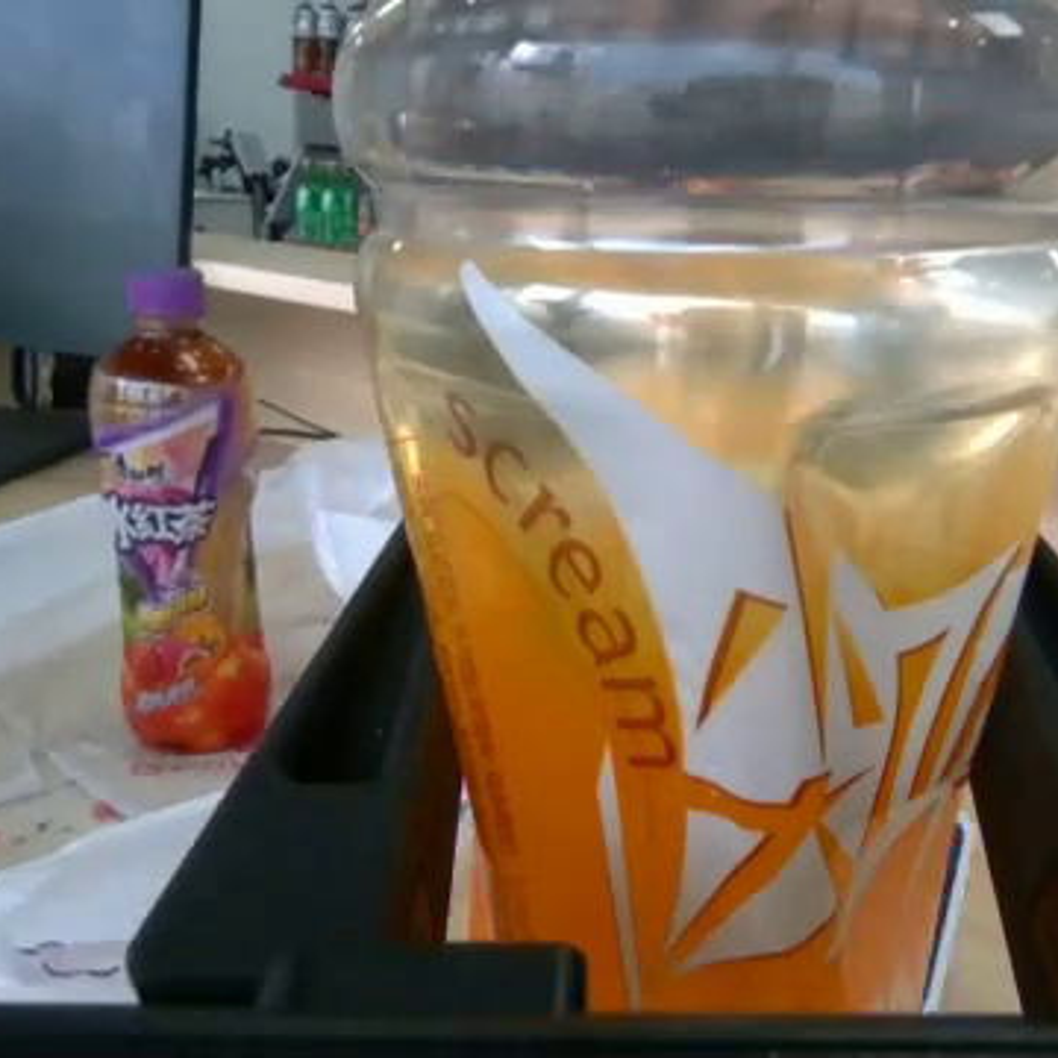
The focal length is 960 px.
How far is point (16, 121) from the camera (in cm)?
71.4
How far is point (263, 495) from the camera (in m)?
0.451
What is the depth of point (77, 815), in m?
0.408
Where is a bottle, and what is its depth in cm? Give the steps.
Location: (183, 515)
Endpoints: (160, 276), (200, 753)
Apparent size = √((200 − 160)² + (753 − 276)²) = 479 px
Actual size ≈ 21.6 cm
Distance from the camera = focal length × actual size ÷ apparent size = 960 × 21.6 ÷ 479 = 43.3 cm
